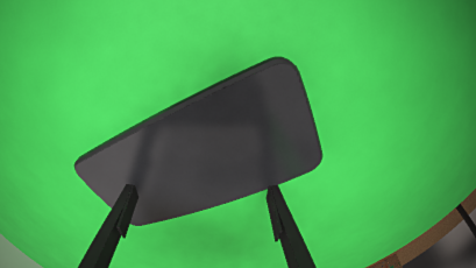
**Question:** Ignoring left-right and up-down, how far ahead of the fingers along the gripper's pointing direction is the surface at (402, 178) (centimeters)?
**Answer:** 0.8 centimetres

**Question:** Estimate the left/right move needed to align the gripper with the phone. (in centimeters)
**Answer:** right by 0.7 centimetres

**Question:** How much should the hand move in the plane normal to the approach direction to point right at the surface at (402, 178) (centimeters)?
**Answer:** right by 18.0 centimetres, then down by 1.1 centimetres

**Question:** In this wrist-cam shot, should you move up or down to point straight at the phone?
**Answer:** up

